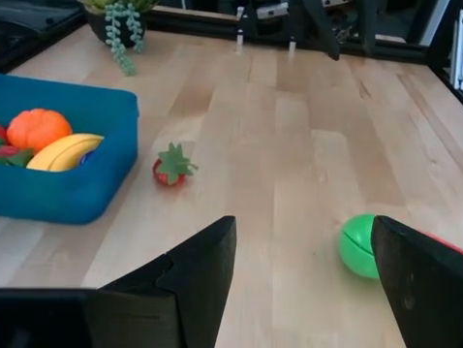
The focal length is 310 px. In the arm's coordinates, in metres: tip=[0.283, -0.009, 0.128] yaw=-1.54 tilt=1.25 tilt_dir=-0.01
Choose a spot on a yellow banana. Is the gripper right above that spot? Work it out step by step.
Yellow banana: pixel (58, 157)
Where the gripper would land: below the picture
Offset right in the picture: about -0.185 m
Offset up in the picture: about 0.152 m
Picture right, in the arm's axes = (cos(yaw), sin(yaw)) = (cos(-1.54), sin(-1.54)) = (0.031, -1.000)
Picture up, in the arm's axes = (-sin(yaw), cos(yaw)) = (1.000, 0.031)
Move = offset right * picture right + offset up * picture up = -0.185 * (0.031, -1.000) + 0.152 * (1.000, 0.031) = (0.146, 0.190) m
New position = tip + move = (0.283, -0.009) + (0.146, 0.190) = (0.429, 0.181) m
Length of the move = sqrt(0.146^2 + 0.190^2) = 0.240 m
Lined up (within 0.02 m)? 0.240 >= 0.02, so no
